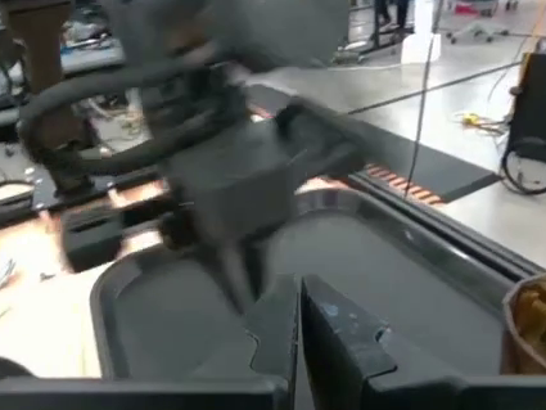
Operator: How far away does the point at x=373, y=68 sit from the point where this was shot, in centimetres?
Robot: 419.7 centimetres
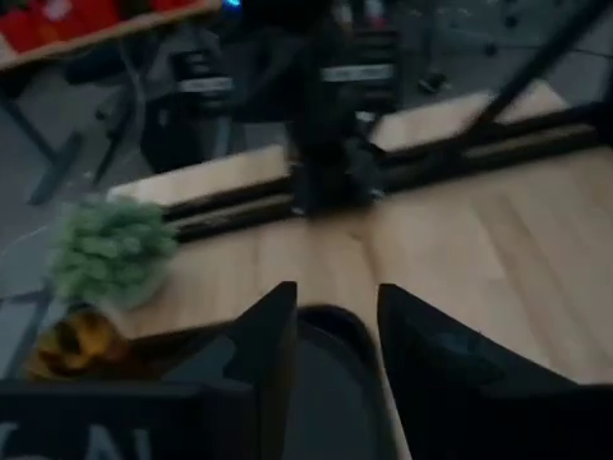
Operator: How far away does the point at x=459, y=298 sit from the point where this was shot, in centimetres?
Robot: 43.3 centimetres
